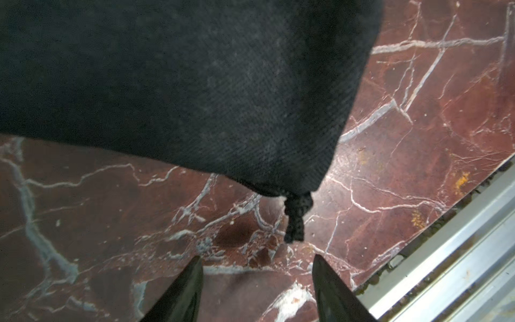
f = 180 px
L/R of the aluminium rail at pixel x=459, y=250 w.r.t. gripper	Right
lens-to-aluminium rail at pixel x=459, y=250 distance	14.1 centimeters
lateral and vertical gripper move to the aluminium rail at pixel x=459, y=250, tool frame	15.8 centimeters to the right, 3.5 centimeters down
